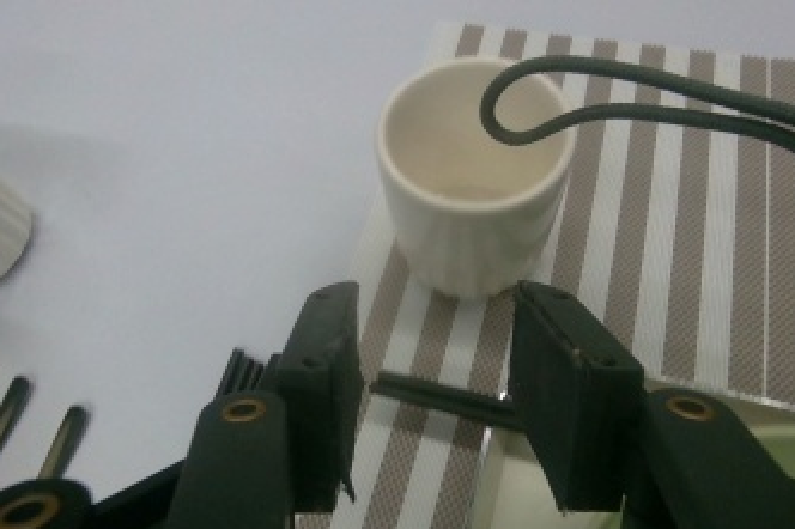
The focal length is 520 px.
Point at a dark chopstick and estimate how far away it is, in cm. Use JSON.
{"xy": [446, 400], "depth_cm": 17.1}
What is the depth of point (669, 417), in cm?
6.6
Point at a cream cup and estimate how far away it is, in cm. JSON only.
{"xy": [475, 173], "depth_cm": 21.5}
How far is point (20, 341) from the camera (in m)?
0.228
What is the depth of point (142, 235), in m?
0.245
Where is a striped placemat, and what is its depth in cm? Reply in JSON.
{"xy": [709, 262], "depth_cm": 20.6}
